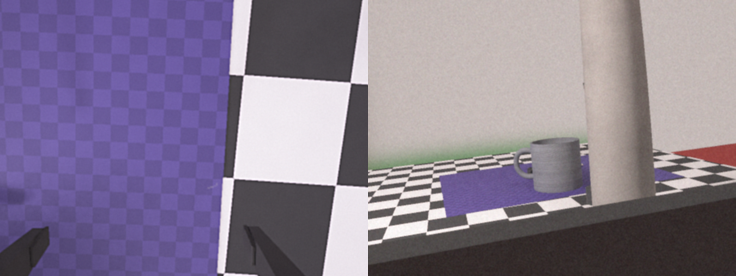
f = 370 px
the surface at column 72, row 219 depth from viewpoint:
19.9 cm
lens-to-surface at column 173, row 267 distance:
20.7 cm
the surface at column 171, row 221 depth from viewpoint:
20.1 cm
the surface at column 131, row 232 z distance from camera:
20.2 cm
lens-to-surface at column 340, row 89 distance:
18.9 cm
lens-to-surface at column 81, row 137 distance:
19.0 cm
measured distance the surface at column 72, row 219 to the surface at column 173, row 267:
6.0 cm
